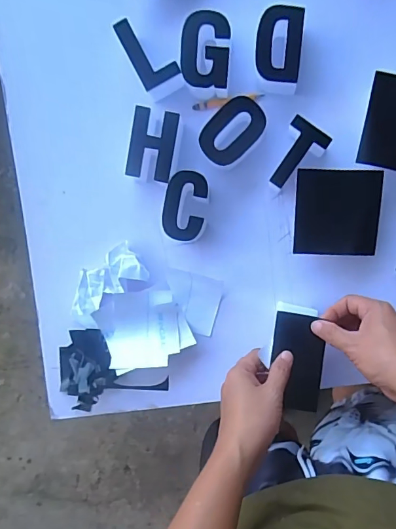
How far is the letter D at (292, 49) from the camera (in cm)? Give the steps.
Edge pixels: (282, 4), (273, 92)
True size ≈ 10.7 cm
Apparent size = √((282 - 273)² + (92 - 4)²) = 88 px
Focal length ≈ 430 px
Depth = focal length · true size / apparent size = 430 · 10.7 / 88 = 52.3 cm
